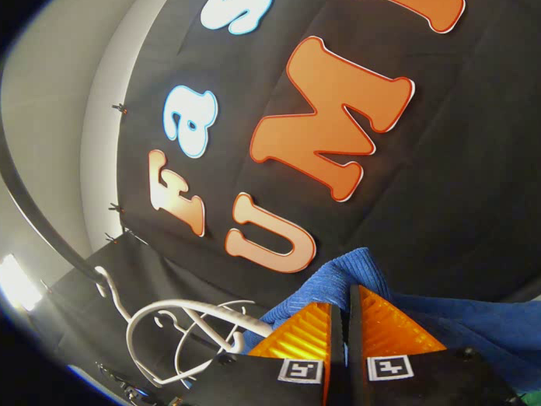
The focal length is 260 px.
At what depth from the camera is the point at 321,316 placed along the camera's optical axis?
4.46 inches

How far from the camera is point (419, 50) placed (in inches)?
15.18

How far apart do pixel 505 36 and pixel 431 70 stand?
9.69 inches

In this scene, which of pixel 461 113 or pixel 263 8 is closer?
pixel 461 113

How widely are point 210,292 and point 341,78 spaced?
1048 mm

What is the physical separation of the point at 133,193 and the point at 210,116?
638 millimetres

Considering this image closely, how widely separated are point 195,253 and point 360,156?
799mm

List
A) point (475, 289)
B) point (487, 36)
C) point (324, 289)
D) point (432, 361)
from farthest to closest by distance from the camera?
point (475, 289) > point (487, 36) > point (324, 289) > point (432, 361)

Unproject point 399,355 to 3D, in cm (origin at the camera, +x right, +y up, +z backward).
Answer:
(4.5, -7.2, -7.3)

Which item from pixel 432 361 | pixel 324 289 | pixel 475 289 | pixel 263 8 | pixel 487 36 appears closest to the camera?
pixel 432 361

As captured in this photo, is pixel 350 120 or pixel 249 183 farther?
pixel 249 183

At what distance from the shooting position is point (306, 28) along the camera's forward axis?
48.0 centimetres

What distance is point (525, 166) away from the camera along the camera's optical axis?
0.376m

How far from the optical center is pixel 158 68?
75.6cm

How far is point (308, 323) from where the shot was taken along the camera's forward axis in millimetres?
110

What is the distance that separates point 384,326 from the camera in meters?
0.095

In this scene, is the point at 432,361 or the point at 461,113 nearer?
the point at 432,361

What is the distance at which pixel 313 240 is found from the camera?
0.750 m

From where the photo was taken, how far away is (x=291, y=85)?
0.571m

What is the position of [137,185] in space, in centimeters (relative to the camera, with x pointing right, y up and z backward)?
(-63.7, 7.3, -105.7)

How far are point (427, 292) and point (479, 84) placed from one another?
2.503 feet

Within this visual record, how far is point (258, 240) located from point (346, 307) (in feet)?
2.397

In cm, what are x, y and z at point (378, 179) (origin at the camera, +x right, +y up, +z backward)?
(26.9, 6.6, -58.1)
